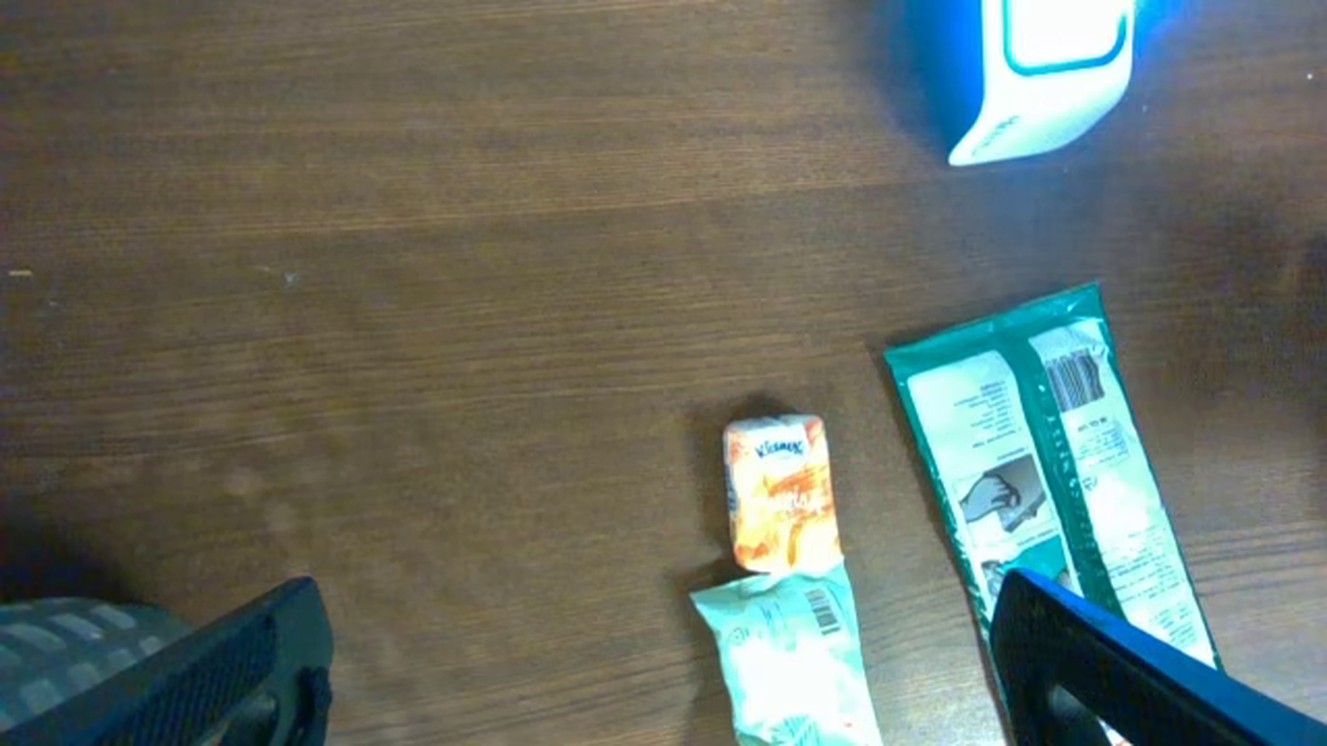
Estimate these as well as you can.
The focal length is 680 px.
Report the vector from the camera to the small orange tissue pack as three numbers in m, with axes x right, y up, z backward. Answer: [0.057, -0.038, -0.348]
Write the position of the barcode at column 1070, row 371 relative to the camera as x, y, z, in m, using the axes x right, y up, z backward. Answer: [0.235, 0.001, -0.387]
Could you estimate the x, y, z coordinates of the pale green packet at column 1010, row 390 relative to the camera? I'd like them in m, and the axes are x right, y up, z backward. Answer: [0.196, -0.009, -0.380]
